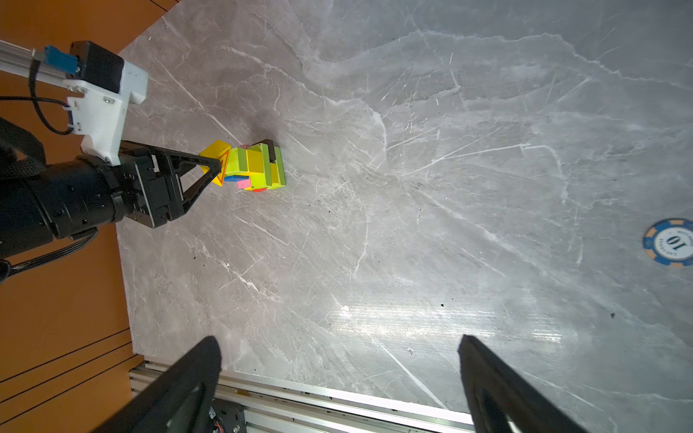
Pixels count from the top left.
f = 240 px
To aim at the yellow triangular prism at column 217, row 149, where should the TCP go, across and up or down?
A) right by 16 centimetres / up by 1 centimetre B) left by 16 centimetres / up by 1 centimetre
B

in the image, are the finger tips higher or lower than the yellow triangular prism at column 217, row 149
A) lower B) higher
A

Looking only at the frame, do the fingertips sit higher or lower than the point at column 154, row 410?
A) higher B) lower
A

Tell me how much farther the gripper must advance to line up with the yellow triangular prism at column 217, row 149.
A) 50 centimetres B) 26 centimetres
B

